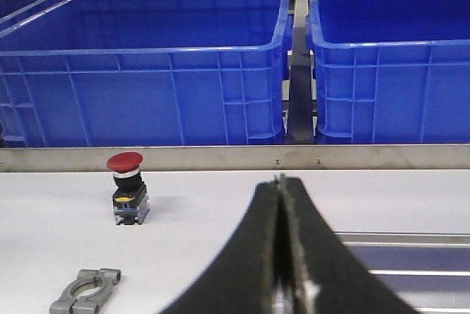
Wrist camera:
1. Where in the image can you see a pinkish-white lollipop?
pinkish-white lollipop not found
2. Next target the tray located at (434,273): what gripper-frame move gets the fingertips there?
143 millimetres right, 221 millimetres down, 219 millimetres forward
